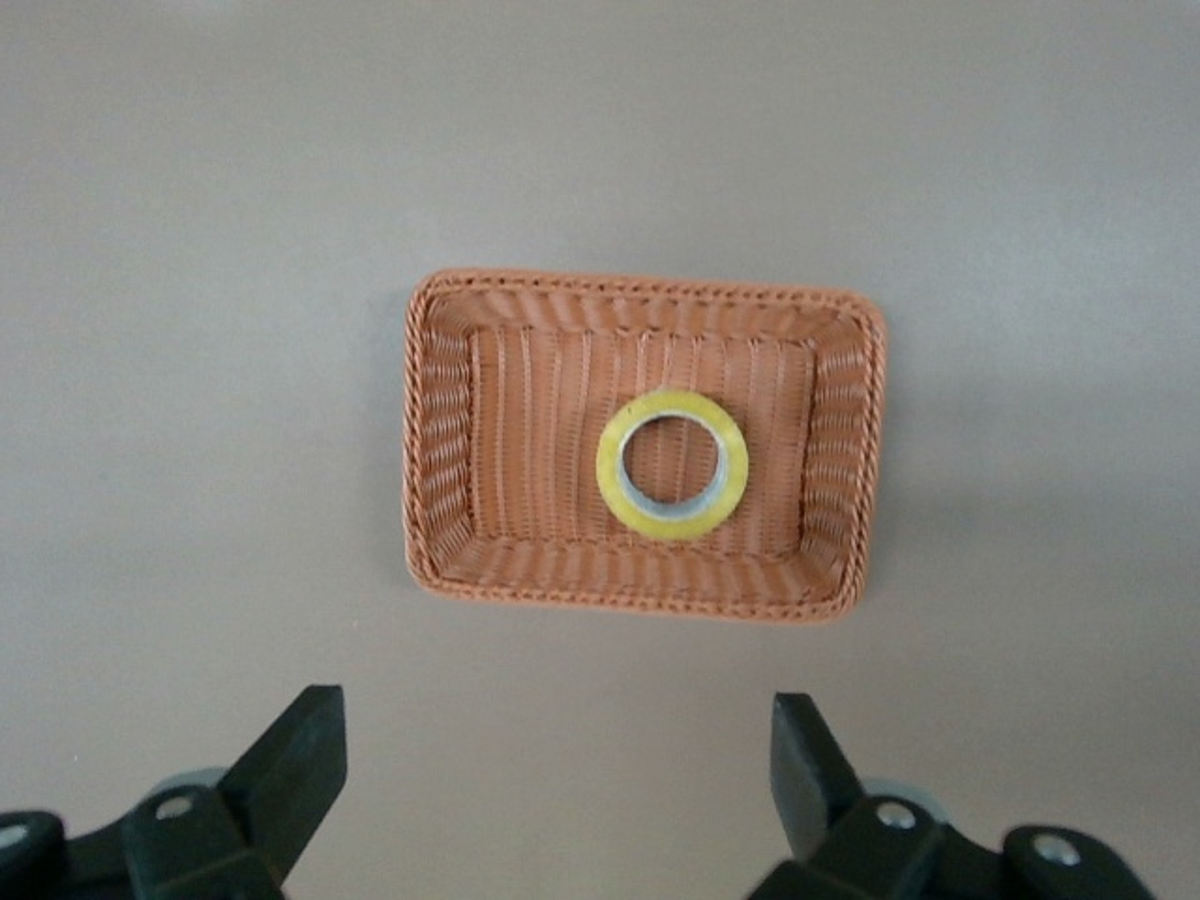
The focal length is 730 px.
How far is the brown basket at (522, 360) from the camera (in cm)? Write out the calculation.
Physical size: about 34.5 cm
Edges: (406, 430), (876, 459)
Size in the image = sqrt((876 - 406)^2 + (459 - 430)^2) = 471 px
Distance = focal length * physical size / size in the image = 730 * 34.5 / 471 = 53.5 cm
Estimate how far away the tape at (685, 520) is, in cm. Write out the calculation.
Physical size: about 11.1 cm
Edges: (597, 465), (747, 465)
Size in the image = 747 - 597 = 150 px
Distance = focal length * physical size / size in the image = 730 * 11.1 / 150 = 54.0 cm
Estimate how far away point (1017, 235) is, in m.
0.558
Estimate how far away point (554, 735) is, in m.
0.627
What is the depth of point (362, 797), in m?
0.642
